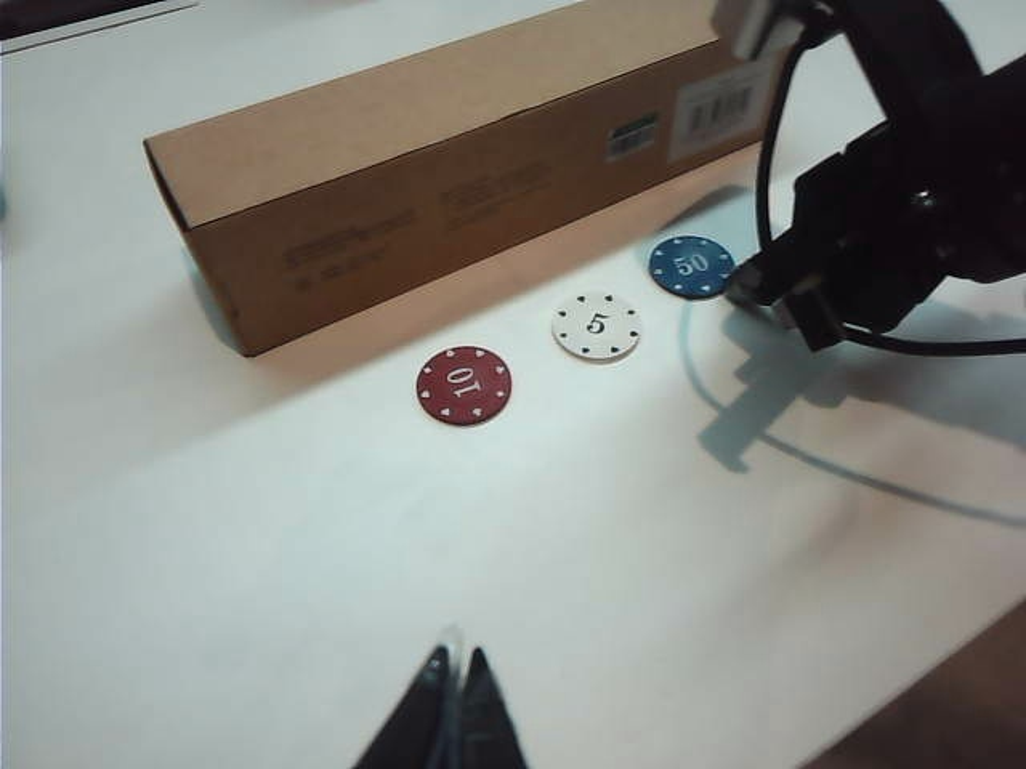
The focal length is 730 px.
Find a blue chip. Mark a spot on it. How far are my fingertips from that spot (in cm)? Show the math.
Where the fingertips would meet: pixel (455, 678), depth ≈ 9.5 cm
Blue chip: pixel (693, 266), depth ≈ 33.0 cm
Ahead = object depth - fingertip depth = 33.0 - 9.5 = 23.5 cm
Right of the fingertips ≈ 8.5 cm
Down from the fingertips ≈ -9.2 cm
Distance = sqrt(ahead^2 + right^2 + down^2) = sqrt(23.5^2 + 8.5^2 + (-9.2)^2) = 26.6 cm
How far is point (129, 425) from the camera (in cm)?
28.1
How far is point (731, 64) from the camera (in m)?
0.336
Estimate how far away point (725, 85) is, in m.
0.343
